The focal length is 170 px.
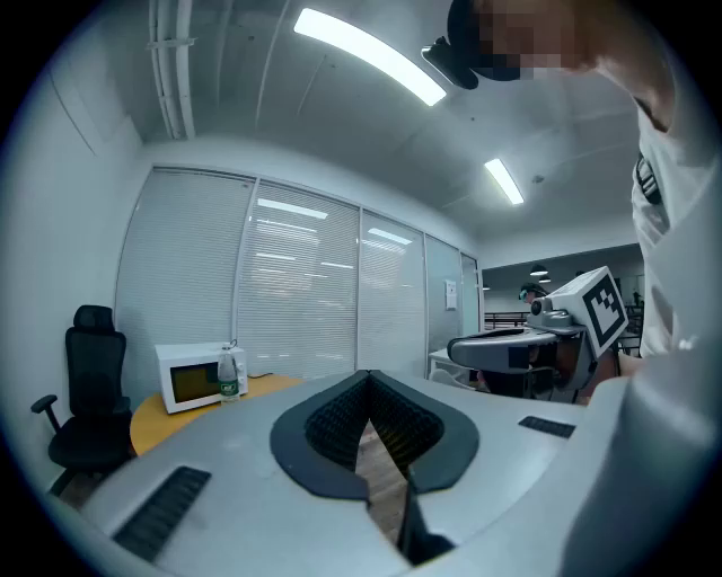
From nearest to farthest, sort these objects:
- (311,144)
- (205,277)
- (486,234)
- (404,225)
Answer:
(205,277) → (311,144) → (404,225) → (486,234)

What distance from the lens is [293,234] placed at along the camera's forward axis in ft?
4.733

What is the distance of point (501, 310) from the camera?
3294mm

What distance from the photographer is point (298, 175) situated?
1.501 metres

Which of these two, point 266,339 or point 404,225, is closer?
point 266,339

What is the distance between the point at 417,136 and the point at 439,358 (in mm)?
2874

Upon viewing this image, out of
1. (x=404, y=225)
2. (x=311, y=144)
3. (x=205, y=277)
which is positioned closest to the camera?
(x=205, y=277)

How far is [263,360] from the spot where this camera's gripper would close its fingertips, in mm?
1433

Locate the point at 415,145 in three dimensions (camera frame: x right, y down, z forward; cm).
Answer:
(75.8, -209.9, 201.6)

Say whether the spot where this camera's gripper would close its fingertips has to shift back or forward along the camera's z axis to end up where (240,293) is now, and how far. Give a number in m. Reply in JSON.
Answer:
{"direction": "forward", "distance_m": 1.047}

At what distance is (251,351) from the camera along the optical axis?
113.6 cm

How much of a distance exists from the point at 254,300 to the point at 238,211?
2.555ft

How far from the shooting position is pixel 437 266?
2585 millimetres

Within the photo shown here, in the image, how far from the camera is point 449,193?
2.824 meters

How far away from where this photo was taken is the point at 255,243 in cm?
125.4

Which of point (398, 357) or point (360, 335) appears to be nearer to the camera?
point (360, 335)

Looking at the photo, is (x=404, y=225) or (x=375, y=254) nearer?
(x=375, y=254)

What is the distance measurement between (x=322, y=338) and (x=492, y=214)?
417.9cm

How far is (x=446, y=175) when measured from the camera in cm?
245.1

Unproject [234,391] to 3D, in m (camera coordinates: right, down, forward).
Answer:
(-0.582, 0.465, 0.584)

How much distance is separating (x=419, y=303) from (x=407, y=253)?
2.318 ft

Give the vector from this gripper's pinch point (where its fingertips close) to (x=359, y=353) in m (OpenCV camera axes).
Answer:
(-0.056, 0.610, 1.558)

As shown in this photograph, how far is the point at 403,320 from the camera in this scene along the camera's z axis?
6.719 feet

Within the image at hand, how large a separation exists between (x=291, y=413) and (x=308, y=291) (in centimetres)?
148.0

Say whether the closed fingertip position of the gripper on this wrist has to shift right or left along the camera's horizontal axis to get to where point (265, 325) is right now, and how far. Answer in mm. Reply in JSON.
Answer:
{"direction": "left", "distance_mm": 790}

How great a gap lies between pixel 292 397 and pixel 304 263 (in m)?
1.513

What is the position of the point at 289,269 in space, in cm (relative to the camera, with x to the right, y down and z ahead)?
(-64.2, -15.9, 139.2)
